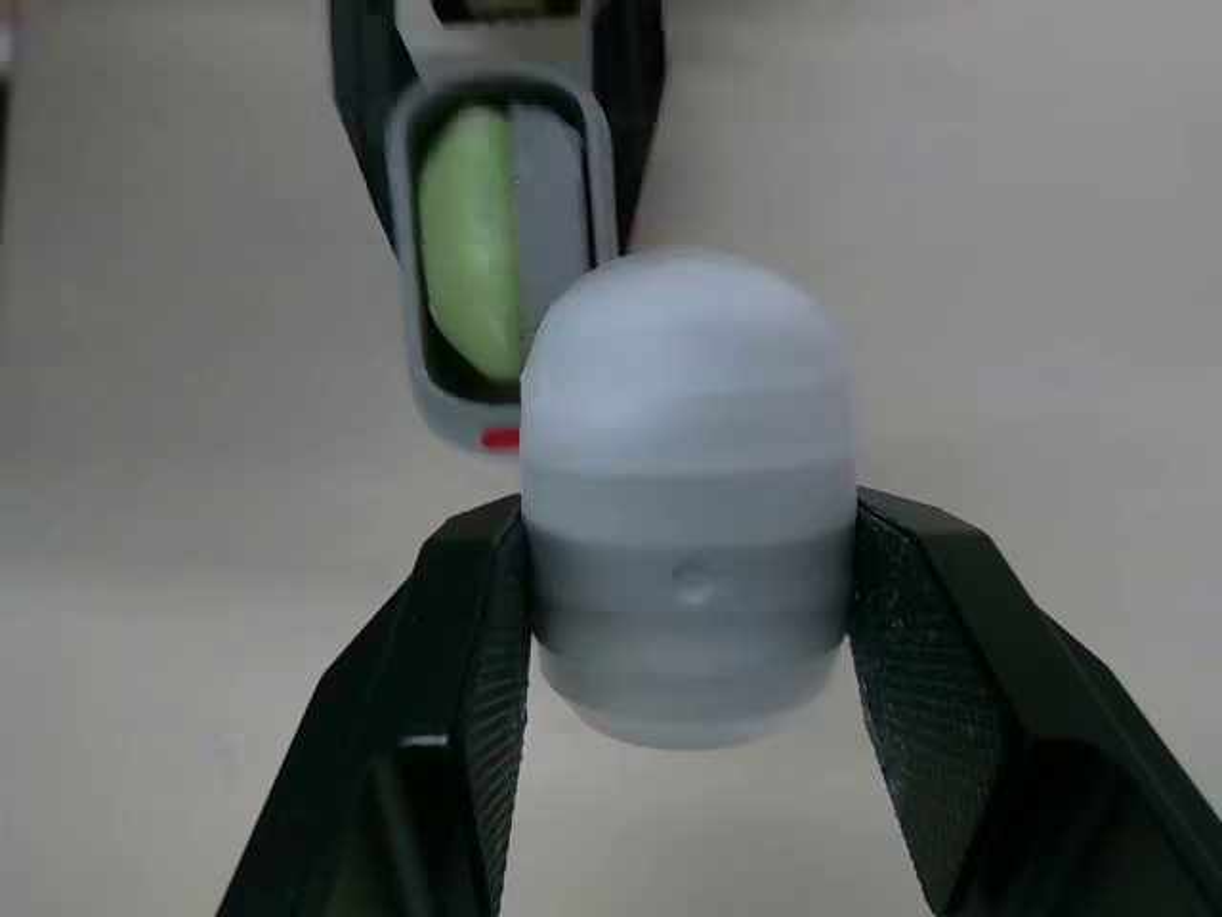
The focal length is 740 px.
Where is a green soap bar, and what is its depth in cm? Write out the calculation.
Location: (468, 195)
Endpoints: (464, 110), (473, 364)
Apparent size = √((473 - 464)² + (364 - 110)²) = 254 px
Physical size ≈ 4.3 cm
Depth = focal length × physical size / apparent size = 740 × 4.3 / 254 = 12.5 cm
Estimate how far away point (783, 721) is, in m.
0.090
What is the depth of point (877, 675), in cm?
8.4
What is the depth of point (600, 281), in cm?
9.0
